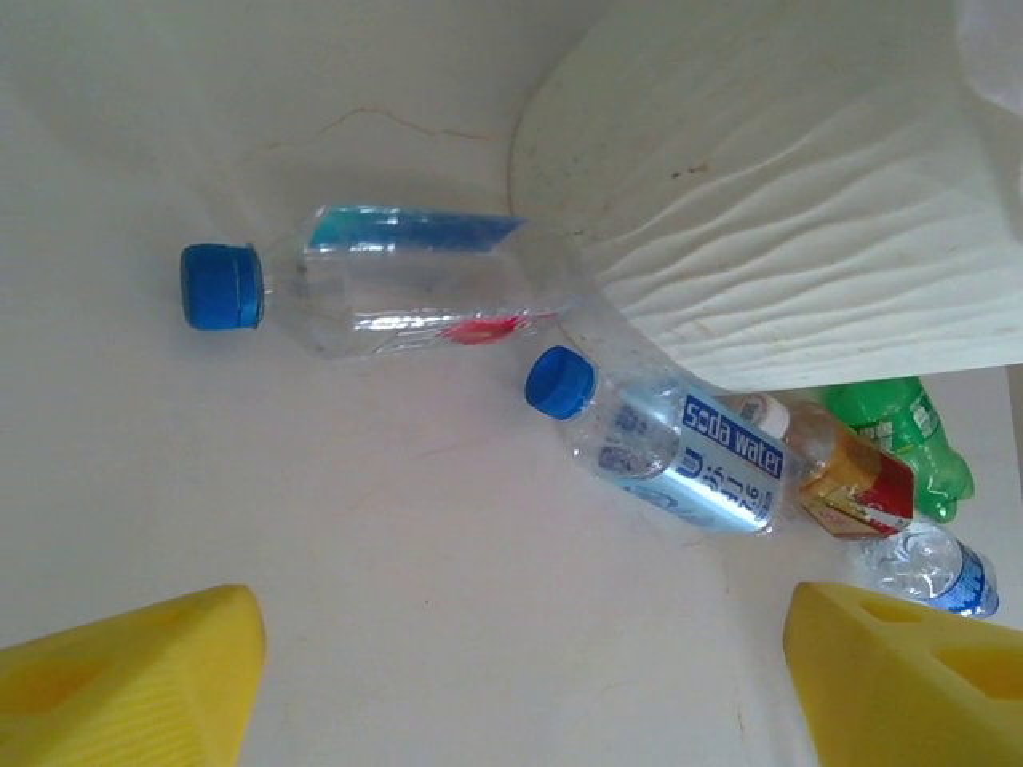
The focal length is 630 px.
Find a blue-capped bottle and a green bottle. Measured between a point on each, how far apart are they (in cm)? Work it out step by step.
Blue-capped bottle: at (368, 280), depth ≈ 22.9 cm
Green bottle: at (892, 414), depth ≈ 41.5 cm
Offset across the image ≈ 31.1 cm
Depth offset = 41.5 − 22.9 = 18.6 cm
Distance = √(offset across the image² + depth offset²) = √(31.1² + 18.6²) = 36.2 cm
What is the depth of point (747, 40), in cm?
20.1
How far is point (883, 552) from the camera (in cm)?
41.1
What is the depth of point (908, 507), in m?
0.389
